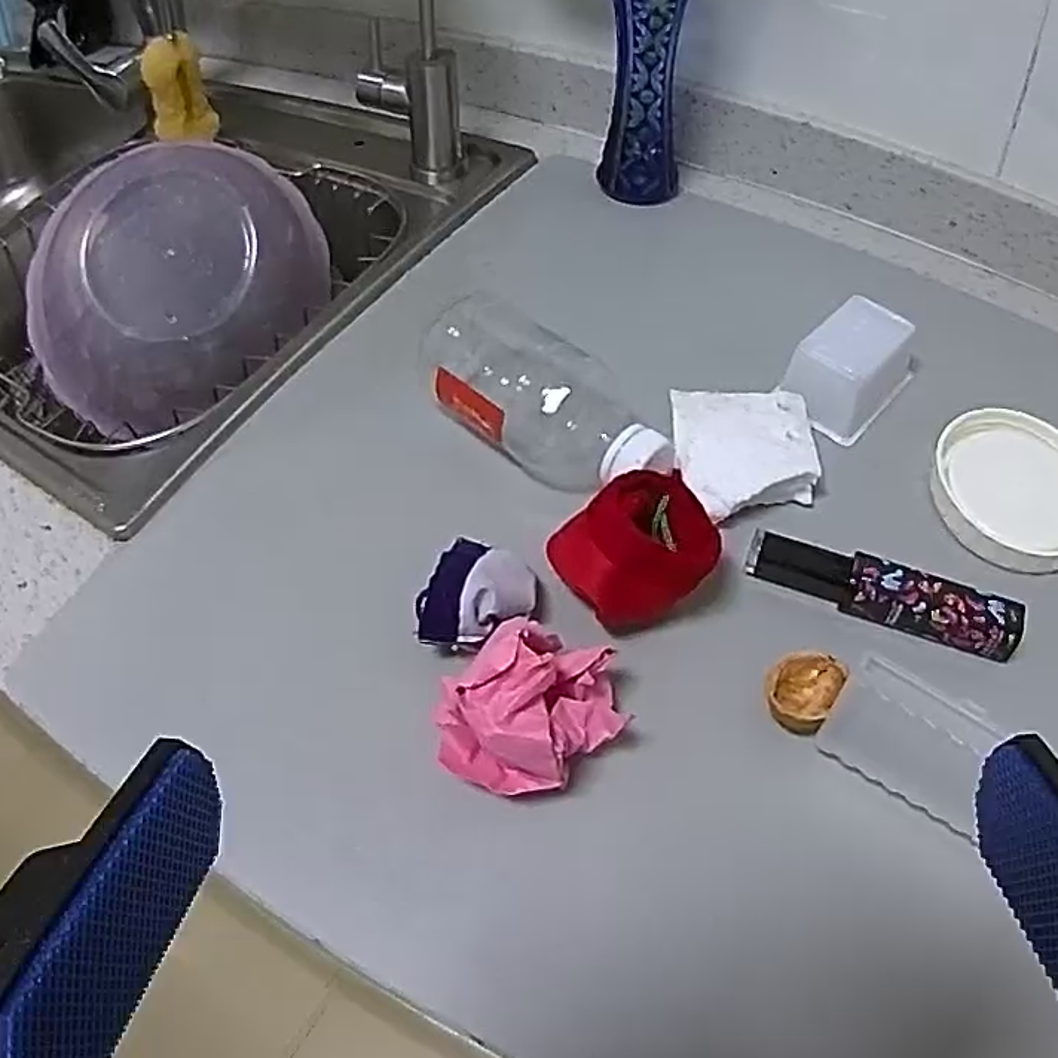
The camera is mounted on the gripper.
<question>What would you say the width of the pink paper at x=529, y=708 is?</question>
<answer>around 6.8cm</answer>
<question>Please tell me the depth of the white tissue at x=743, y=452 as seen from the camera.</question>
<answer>around 42.0cm</answer>
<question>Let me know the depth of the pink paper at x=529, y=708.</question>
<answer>around 31.5cm</answer>
